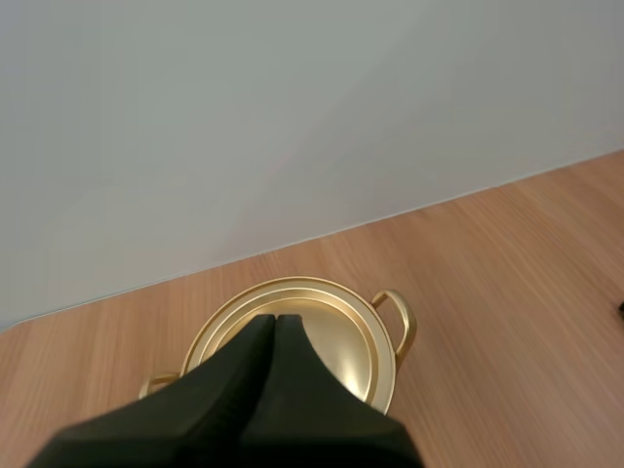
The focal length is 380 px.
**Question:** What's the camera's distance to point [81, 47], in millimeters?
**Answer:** 275 mm

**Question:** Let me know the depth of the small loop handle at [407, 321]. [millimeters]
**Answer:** 279 mm

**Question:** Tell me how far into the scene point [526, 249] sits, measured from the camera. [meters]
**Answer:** 0.418 m

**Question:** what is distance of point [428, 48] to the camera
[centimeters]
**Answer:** 34.1 cm

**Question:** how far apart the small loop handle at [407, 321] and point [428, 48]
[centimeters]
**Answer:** 24.3 cm

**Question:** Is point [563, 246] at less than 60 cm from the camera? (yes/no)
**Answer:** yes

